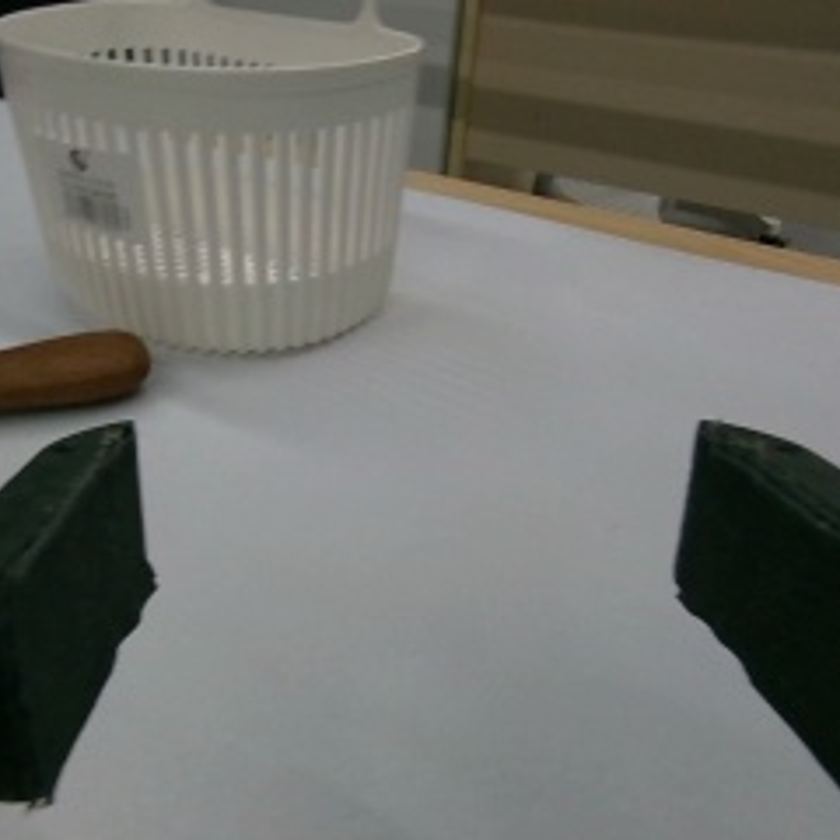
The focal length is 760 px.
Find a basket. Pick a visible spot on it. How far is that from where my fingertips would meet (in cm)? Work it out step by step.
Where the fingertips would meet: pixel (405, 464), depth ≈ 11.2 cm
Basket: pixel (215, 117), depth ≈ 22.8 cm
Ahead = object depth - fingertip depth = 22.8 - 11.2 = 11.6 cm
Right of the fingertips ≈ -4.8 cm
Down from the fingertips ≈ -9.7 cm
Straight-line distance = sqrt(ahead^2 + right^2 + down^2) = sqrt(11.6^2 + (-4.8)^2 + (-9.7)^2) = 15.9 cm
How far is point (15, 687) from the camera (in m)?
0.07
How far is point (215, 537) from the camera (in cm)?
20.7
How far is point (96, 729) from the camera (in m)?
0.16
